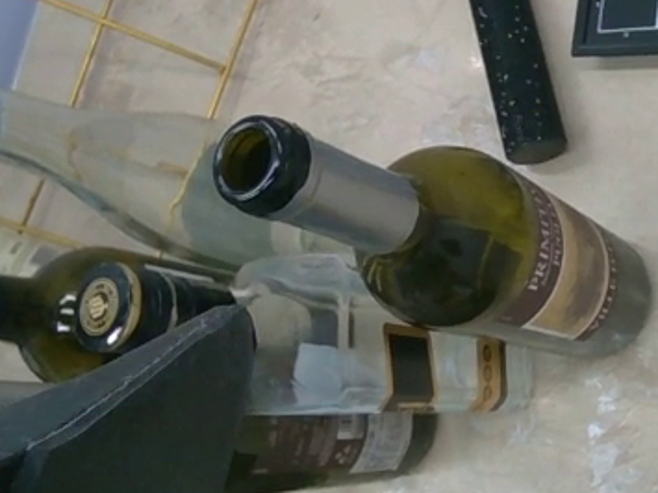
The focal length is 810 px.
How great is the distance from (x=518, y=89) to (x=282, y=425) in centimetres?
23.8

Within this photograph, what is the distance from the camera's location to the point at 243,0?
2.268ft

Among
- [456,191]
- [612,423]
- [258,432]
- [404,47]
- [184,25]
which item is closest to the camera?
[456,191]

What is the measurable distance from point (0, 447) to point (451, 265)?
21.9 centimetres

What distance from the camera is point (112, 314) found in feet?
0.896

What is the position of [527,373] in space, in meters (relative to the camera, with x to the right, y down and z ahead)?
(0.117, 0.075, 0.463)

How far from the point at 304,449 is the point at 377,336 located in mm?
97

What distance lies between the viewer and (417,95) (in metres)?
0.562

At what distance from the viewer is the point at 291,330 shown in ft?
1.052

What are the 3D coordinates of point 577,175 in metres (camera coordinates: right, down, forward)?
(0.152, -0.044, 0.475)

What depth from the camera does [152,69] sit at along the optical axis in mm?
745

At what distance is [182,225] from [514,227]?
183 millimetres

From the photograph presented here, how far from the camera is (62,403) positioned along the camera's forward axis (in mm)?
104

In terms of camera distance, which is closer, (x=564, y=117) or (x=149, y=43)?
(x=564, y=117)

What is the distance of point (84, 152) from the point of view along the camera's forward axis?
1.292 feet

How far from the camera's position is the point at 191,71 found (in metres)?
0.712

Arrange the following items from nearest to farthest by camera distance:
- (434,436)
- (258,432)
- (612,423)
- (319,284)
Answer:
1. (319,284)
2. (258,432)
3. (612,423)
4. (434,436)

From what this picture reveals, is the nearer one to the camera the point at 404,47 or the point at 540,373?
the point at 540,373

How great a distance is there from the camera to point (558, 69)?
1.629 ft

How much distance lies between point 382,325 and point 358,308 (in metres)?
0.013

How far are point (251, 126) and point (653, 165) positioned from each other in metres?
0.301

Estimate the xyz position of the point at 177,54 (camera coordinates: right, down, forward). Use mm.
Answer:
(-127, -167, 729)

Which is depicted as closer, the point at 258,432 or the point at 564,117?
the point at 258,432
